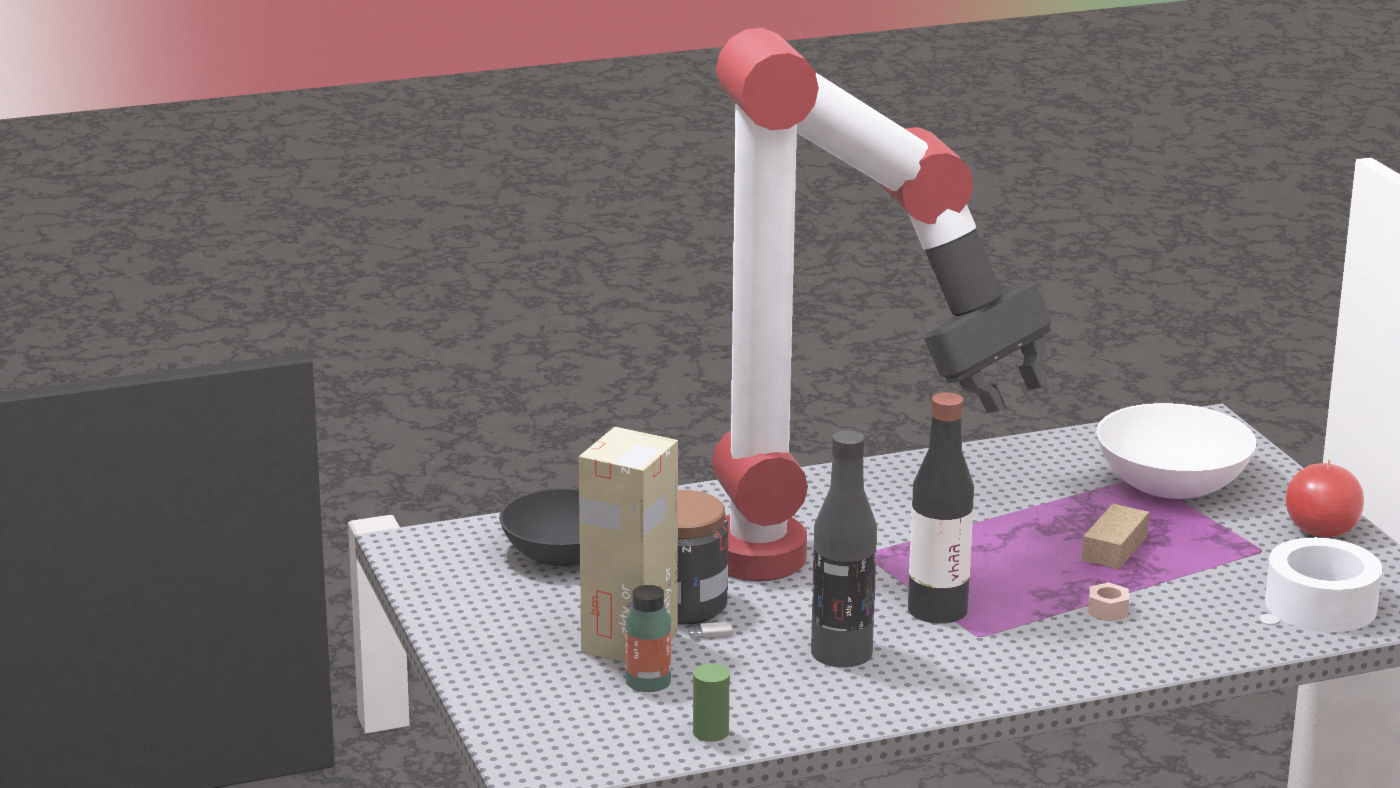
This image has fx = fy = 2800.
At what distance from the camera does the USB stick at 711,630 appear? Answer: 2.74 metres.
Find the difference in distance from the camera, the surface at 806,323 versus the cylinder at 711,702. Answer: 3.27 metres.
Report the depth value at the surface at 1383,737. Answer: 3.31 metres.
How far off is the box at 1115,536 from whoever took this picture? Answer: 2.88 metres.
